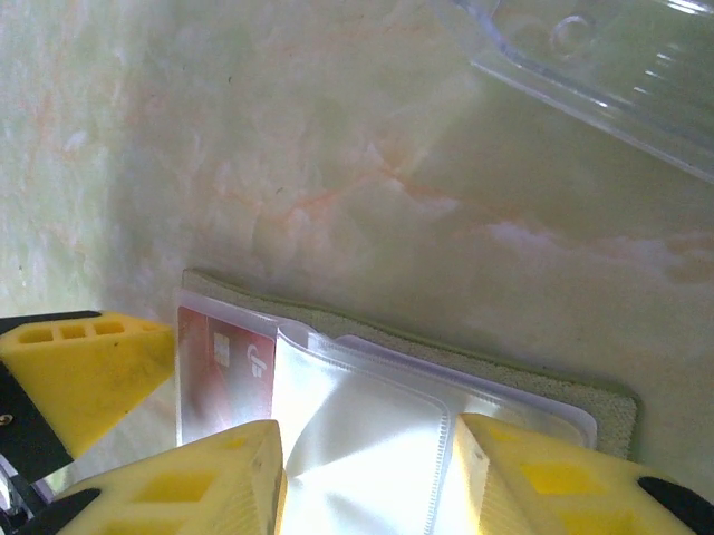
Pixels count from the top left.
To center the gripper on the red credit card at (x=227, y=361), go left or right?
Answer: Aligning the TCP with the red credit card at (x=227, y=361) requires a shift to the left.
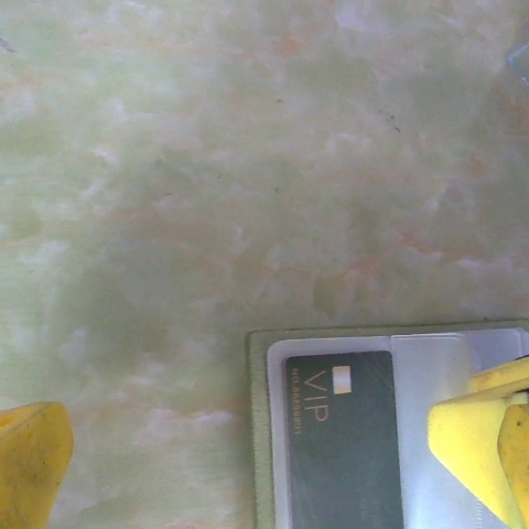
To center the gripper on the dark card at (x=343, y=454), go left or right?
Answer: Aligning the TCP with the dark card at (x=343, y=454) requires a shift to the right.
